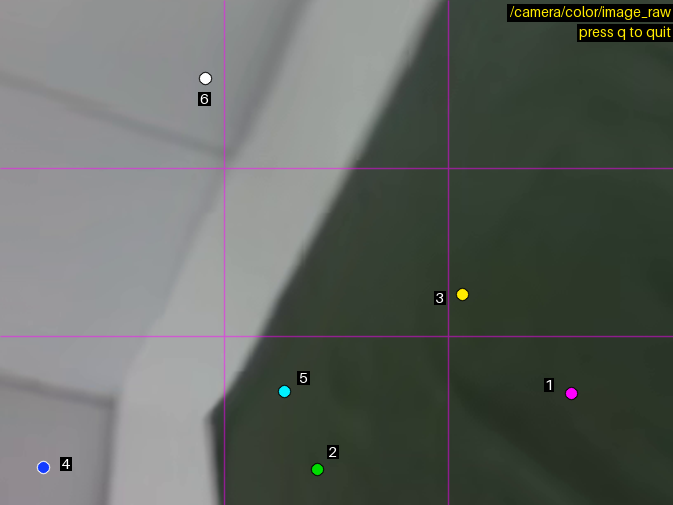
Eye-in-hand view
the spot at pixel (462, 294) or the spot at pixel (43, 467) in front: spot at pixel (462, 294)
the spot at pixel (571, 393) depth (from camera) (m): 0.406
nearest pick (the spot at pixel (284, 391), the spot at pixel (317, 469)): spot at pixel (317, 469)
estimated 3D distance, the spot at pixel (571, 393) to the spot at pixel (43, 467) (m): 0.882
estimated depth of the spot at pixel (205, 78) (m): 0.969
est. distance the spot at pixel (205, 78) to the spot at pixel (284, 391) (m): 0.371
